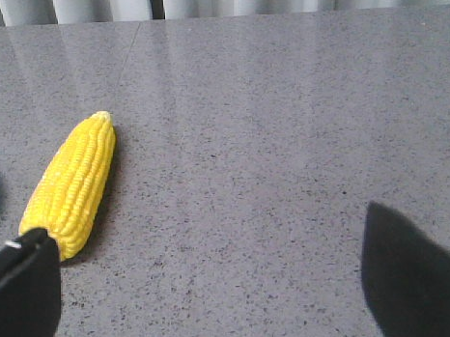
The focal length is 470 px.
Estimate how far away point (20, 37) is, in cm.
73.6
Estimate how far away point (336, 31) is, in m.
0.682
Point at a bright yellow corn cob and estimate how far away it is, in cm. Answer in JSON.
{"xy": [65, 201], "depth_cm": 35.6}
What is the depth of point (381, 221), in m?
0.109
